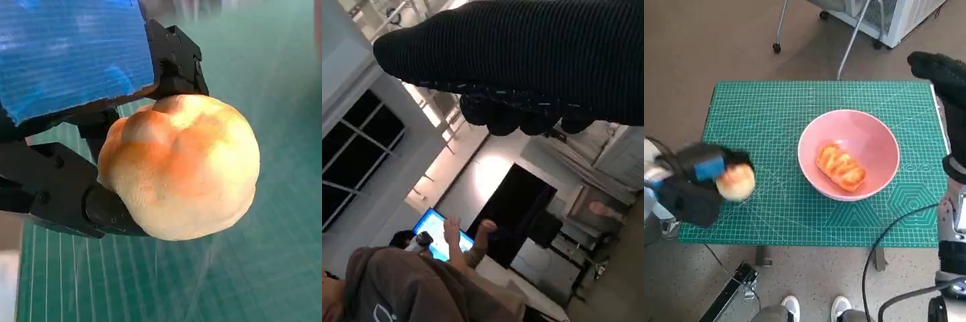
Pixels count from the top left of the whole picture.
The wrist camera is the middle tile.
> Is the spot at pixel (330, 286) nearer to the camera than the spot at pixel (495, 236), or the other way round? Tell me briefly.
The spot at pixel (330, 286).
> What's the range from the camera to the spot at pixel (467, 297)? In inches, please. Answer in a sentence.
The camera is 26.1 inches from the spot at pixel (467, 297).
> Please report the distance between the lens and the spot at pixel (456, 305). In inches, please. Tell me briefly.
Roughly 24.8 inches from the viewpoint.
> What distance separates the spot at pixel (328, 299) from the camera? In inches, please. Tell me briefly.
26.7 inches or so.
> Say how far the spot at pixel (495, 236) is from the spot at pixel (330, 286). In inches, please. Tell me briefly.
Roughly 128.5 inches.
